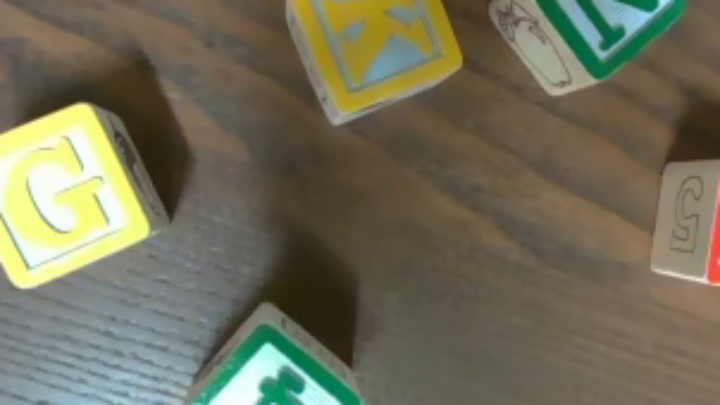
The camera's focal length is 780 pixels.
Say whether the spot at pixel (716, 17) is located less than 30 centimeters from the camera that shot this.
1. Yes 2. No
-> 1
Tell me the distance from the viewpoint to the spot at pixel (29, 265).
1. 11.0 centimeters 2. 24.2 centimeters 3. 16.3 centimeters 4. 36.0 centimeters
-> 3
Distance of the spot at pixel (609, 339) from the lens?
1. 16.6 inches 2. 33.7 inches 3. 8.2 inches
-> 3
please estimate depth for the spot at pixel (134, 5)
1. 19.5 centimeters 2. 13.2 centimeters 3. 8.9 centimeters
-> 1
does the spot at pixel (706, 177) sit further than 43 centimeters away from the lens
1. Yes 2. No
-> 2
